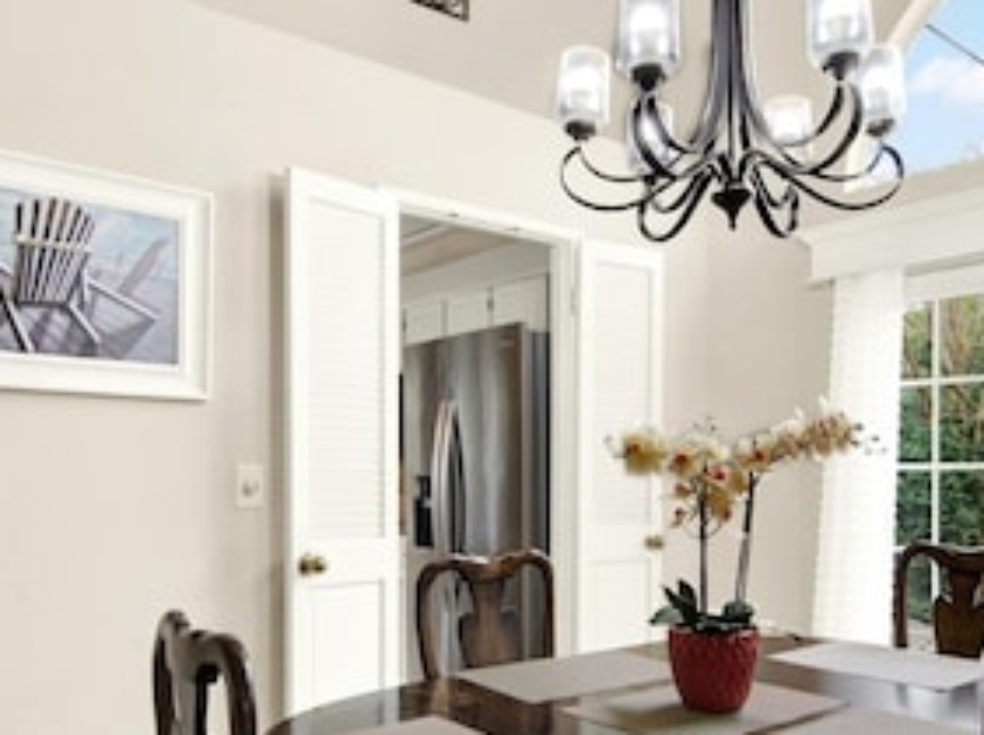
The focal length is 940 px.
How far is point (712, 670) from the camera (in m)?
1.792
